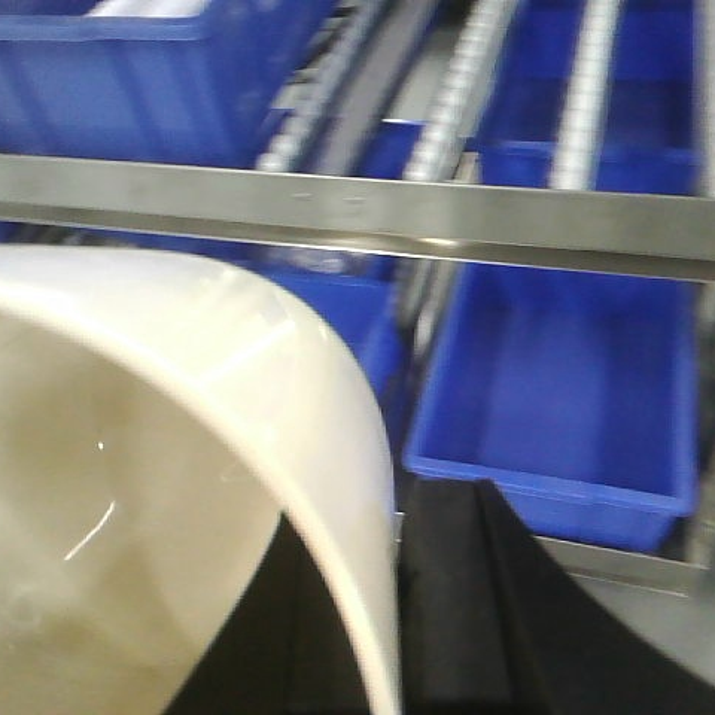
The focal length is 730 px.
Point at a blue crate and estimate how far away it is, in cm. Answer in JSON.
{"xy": [557, 398], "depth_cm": 127.2}
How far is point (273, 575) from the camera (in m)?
0.09
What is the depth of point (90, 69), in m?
0.74
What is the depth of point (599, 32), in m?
0.97
